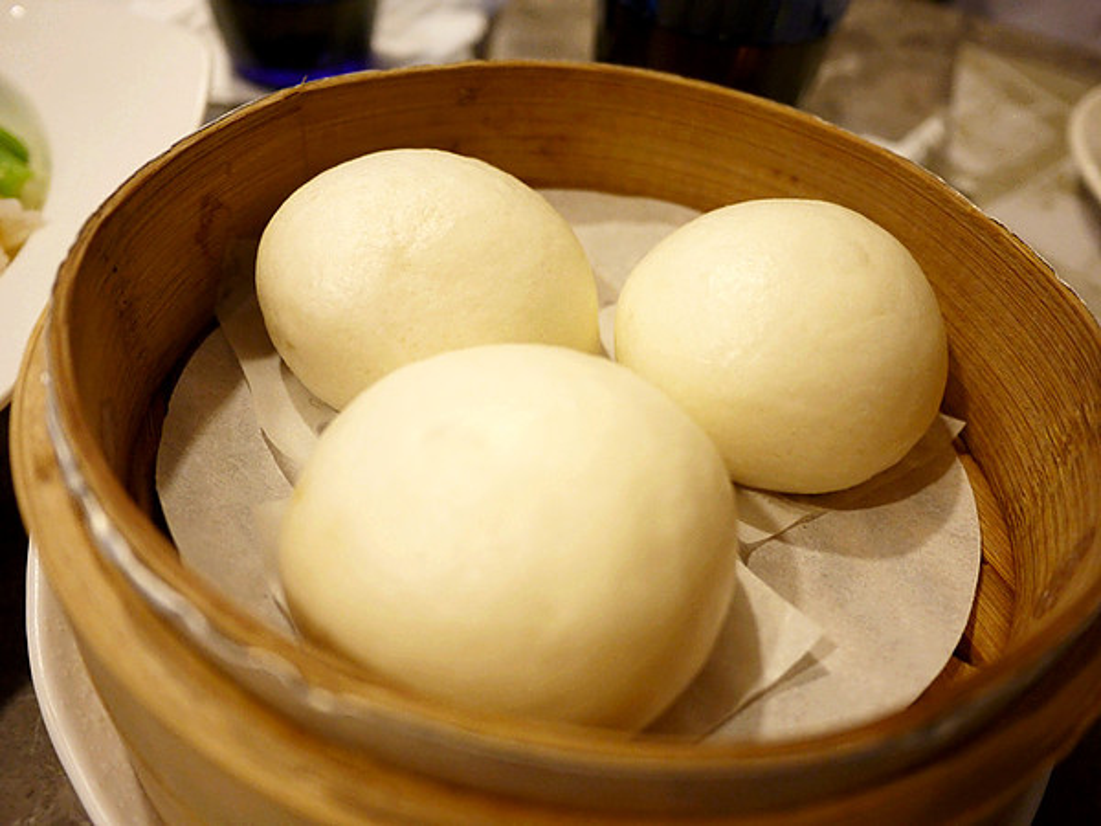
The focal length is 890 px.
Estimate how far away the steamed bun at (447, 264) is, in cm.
18.0
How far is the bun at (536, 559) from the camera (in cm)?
13.6
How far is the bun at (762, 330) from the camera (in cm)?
17.5
